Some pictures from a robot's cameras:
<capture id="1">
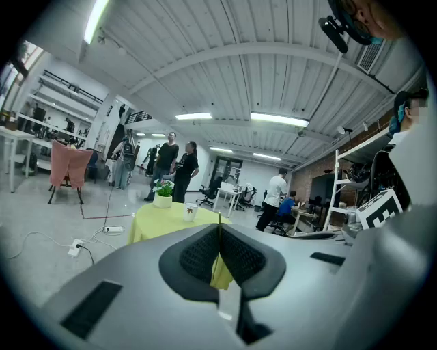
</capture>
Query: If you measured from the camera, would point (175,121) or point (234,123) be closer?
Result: point (234,123)
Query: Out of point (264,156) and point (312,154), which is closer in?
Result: point (312,154)
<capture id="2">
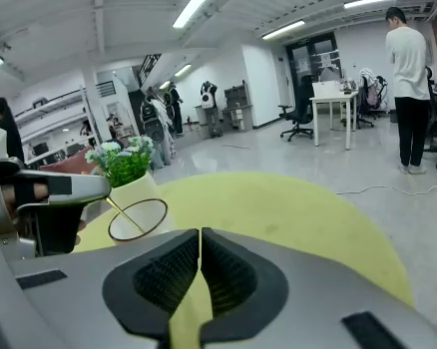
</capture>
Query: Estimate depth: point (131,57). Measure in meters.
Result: 2.63
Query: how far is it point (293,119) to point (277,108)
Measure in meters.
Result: 2.40
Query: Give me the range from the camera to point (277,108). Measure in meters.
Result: 4.63
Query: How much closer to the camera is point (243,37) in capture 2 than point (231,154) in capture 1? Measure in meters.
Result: 2.12
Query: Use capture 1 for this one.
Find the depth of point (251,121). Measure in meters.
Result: 2.95
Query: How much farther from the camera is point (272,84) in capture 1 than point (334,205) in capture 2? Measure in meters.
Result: 1.25
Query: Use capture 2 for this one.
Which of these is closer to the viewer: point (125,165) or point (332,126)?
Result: point (125,165)
